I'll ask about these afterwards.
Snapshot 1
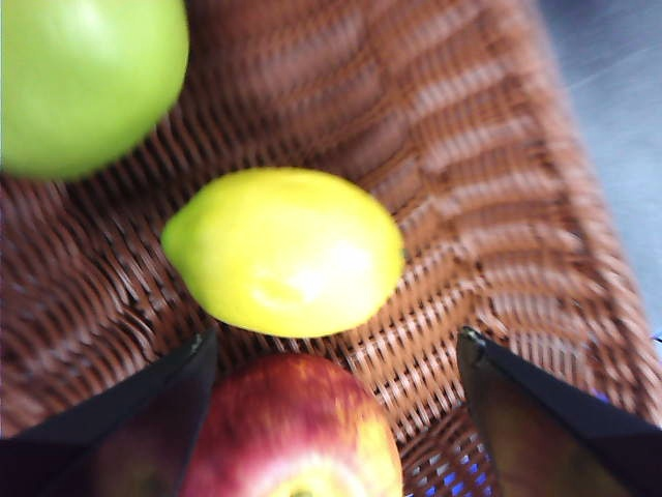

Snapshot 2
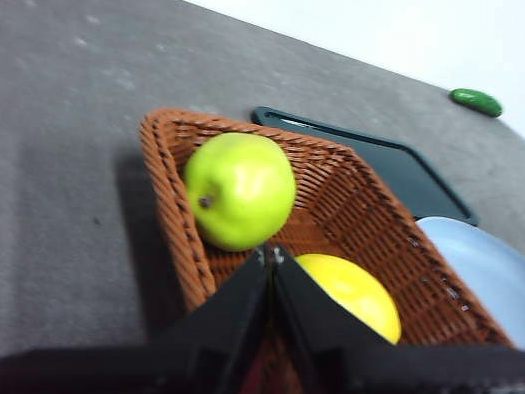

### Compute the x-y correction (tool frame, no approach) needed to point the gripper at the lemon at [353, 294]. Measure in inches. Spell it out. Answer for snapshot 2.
Two inches to the right / three inches down.

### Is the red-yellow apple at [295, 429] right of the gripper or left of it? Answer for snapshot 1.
Left.

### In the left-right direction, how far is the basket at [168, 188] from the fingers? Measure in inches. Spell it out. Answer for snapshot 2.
Two inches to the left.

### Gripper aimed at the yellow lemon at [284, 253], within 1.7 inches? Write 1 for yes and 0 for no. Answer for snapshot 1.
1

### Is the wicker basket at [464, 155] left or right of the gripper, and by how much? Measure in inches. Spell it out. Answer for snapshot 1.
Two inches to the right.

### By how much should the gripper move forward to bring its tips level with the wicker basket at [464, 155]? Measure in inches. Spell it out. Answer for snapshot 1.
Three inches.

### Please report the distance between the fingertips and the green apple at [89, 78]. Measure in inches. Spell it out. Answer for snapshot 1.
Four inches.

